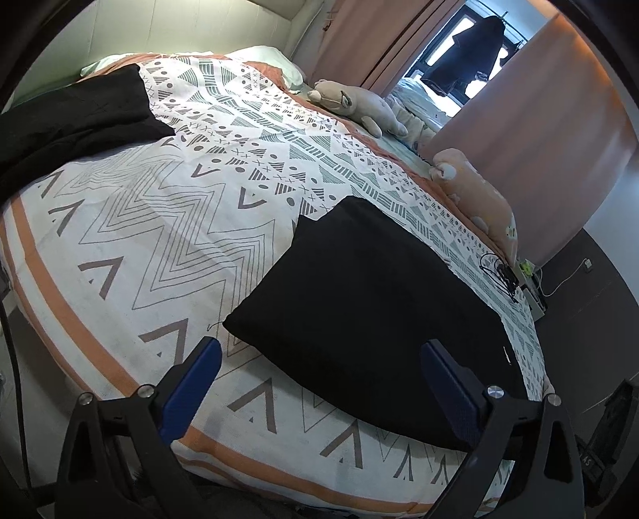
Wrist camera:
The z-distance from the camera to the spot at pixel x=294, y=226 is 30.3 centimetres.
The distance from the camera to the spot at pixel x=278, y=410 comes out to 16.3 centimetres.
In this image, the depth of the spot at pixel x=499, y=154 is roughly 109.7 centimetres.
From the viewpoint of this photo, the spot at pixel x=277, y=121 is 55.2 centimetres away.
In camera coordinates, the spot at pixel x=109, y=308 has a depth of 13.4 centimetres.
The camera sees the spot at pixel x=323, y=373 at a depth of 17.7 centimetres.
The camera depth at the spot at pixel x=326, y=205 is 38.5 centimetres.
The real-world distance between the spot at pixel x=323, y=373 and the spot at pixel x=278, y=410 is approximately 4.6 centimetres.
